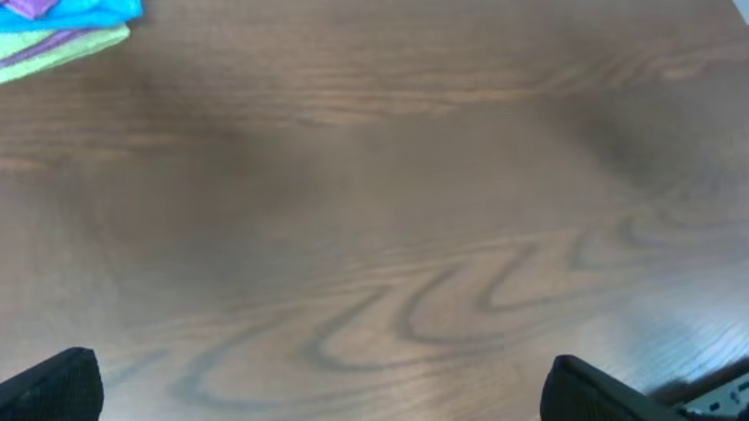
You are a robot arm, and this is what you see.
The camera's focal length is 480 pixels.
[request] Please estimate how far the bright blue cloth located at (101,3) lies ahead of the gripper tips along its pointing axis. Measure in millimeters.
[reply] 366 millimeters
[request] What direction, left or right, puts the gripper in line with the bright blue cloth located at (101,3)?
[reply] Left
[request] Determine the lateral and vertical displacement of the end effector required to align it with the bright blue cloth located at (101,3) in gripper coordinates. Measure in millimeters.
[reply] Left: 183 millimeters, up: 47 millimeters
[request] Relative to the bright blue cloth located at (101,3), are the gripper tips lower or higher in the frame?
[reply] Lower
